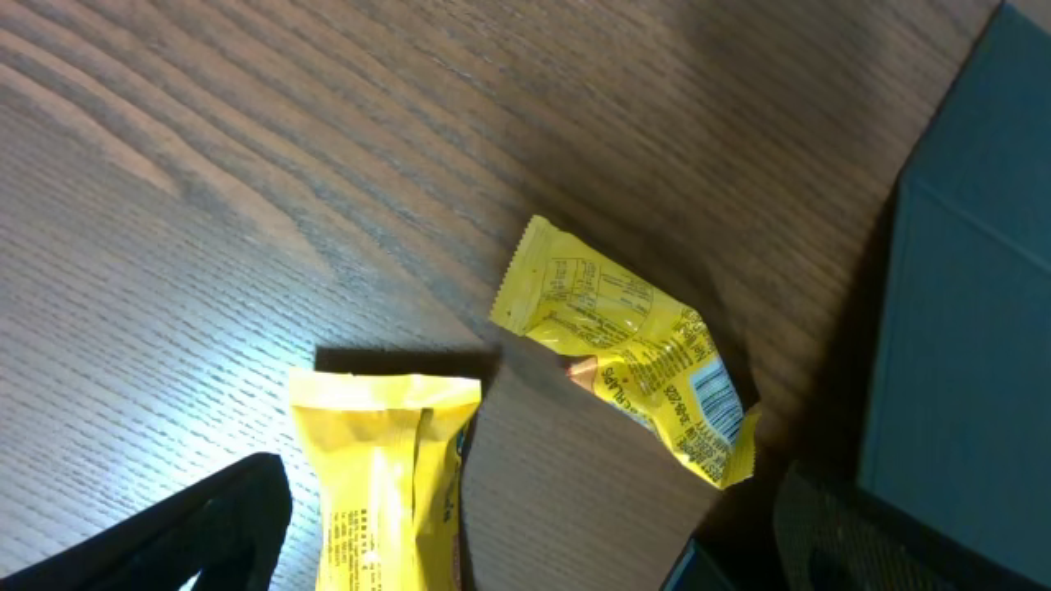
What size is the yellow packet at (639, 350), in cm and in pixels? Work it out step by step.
Physical size: about 10.1 cm
Edge pixels: (514, 255), (752, 436)
Size in the image = sqrt((752 - 514)^2 + (436 - 255)^2) = 299 px
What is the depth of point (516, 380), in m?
0.20
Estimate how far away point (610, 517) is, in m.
0.21
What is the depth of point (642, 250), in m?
0.20
